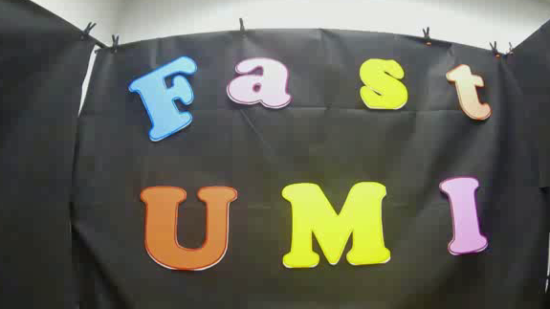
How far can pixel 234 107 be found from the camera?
108.0 cm

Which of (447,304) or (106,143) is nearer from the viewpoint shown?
(447,304)

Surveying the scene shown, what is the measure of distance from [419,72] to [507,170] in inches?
21.89

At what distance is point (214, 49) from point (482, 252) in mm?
1327

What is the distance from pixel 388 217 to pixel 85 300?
41.43 inches

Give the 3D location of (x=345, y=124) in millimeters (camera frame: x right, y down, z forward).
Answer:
(244, -121, 1036)

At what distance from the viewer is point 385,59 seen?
1145mm

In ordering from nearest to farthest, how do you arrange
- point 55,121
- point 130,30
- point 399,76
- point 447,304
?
1. point 447,304
2. point 55,121
3. point 399,76
4. point 130,30

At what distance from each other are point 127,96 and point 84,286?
2.696 ft

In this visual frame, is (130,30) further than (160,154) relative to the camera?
Yes

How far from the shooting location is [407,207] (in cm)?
91.1

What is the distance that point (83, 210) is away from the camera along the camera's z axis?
0.878m

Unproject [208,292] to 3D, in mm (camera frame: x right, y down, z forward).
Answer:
(-202, 468, 818)

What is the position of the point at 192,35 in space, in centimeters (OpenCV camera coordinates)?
(-35.5, -61.8, 125.0)

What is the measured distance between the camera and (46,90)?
35.10 inches

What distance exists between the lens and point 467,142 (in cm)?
97.1

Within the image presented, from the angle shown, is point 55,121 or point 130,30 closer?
point 55,121

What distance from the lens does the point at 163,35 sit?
4.279 feet

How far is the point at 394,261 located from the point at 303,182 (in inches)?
16.04

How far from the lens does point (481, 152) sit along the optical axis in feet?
3.085

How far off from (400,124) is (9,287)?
4.578 ft

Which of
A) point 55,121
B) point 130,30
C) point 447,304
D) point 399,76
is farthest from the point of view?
point 130,30

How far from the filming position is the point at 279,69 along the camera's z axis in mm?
1142
